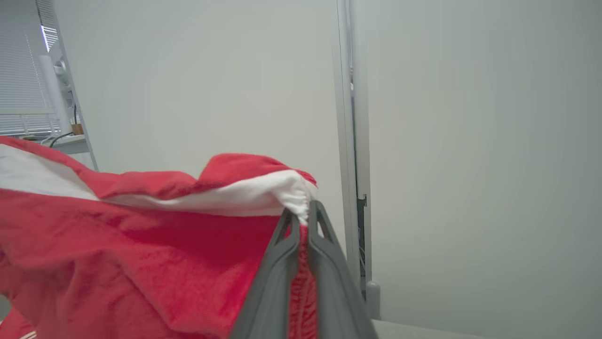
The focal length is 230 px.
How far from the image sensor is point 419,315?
61.1cm

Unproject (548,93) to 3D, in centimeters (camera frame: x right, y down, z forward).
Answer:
(45.7, -17.5, 40.5)

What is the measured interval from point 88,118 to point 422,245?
1268 millimetres

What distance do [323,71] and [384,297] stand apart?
61.2 cm

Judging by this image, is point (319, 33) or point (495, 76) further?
point (319, 33)

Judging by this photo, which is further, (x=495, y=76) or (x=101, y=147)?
(x=101, y=147)

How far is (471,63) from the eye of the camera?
44.0 centimetres

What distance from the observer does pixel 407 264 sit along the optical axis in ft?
1.938

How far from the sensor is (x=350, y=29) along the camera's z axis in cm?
50.6

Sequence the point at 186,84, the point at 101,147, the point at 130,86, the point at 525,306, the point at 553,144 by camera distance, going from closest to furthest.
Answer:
the point at 553,144 < the point at 525,306 < the point at 186,84 < the point at 130,86 < the point at 101,147

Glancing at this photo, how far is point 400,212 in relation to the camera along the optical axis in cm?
56.8

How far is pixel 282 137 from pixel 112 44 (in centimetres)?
70.5

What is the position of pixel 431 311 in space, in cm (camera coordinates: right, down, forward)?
(34.0, 32.4, 59.5)

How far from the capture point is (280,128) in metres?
0.621

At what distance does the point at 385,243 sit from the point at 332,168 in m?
0.238

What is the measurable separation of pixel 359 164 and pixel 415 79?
0.712 feet

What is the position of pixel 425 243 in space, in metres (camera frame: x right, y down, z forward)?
(0.304, 0.134, 0.560)

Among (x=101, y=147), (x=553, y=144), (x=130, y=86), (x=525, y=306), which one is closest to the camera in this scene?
(x=553, y=144)

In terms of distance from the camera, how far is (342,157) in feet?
1.907

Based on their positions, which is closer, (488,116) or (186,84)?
(488,116)

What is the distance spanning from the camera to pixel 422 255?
0.570 meters

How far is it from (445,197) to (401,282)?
0.251 meters

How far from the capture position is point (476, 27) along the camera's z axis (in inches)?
16.58
